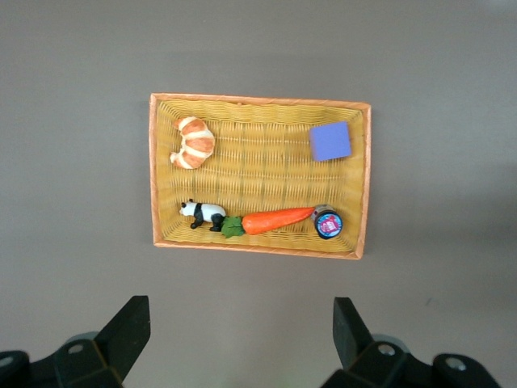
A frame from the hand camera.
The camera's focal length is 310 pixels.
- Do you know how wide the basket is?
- It's about 279 mm across.
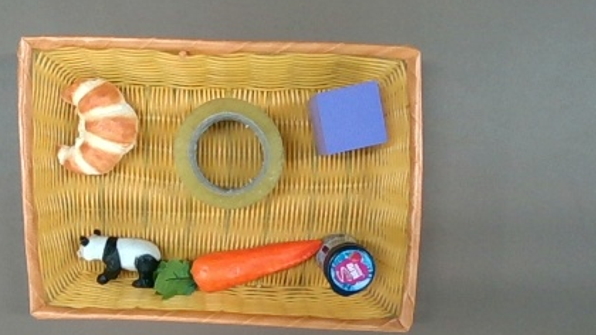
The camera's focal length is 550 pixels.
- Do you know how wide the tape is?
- It's about 111 mm across.
